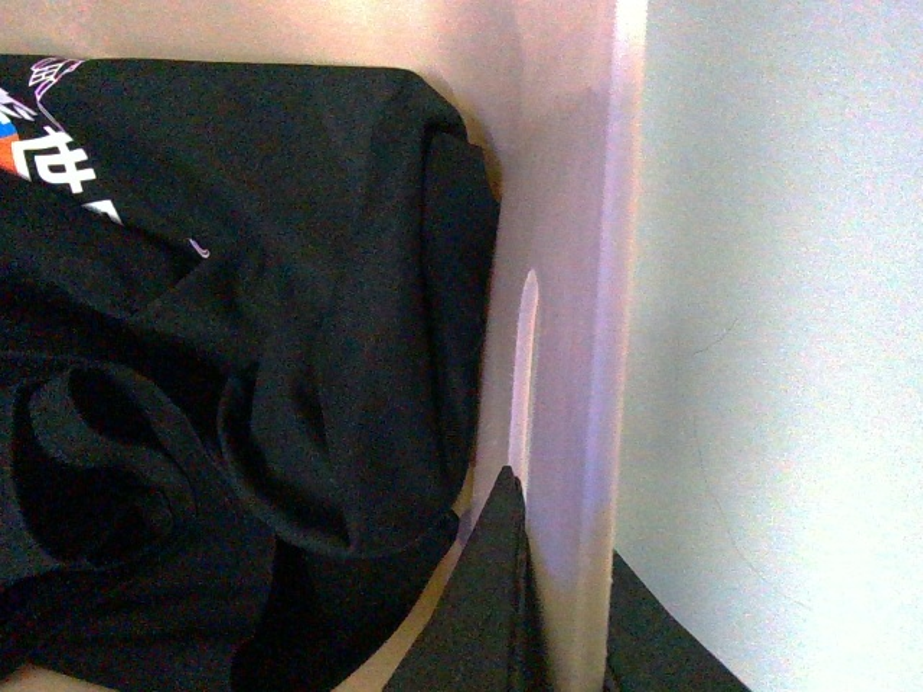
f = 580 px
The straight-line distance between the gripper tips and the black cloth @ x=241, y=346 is 15.5 centimeters.
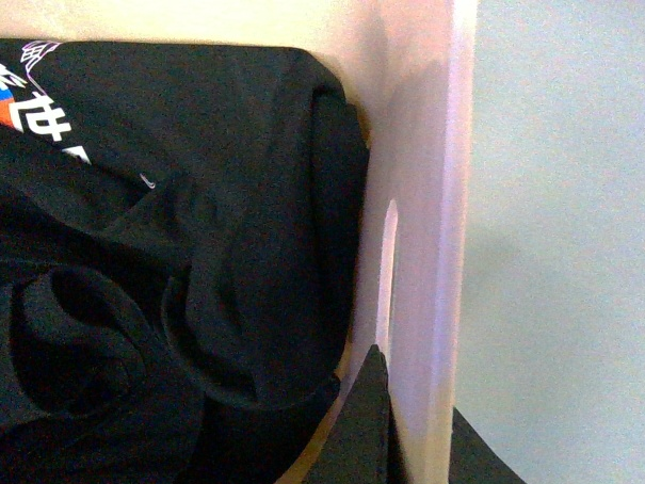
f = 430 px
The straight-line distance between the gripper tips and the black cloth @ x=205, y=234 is 14.1 centimeters.
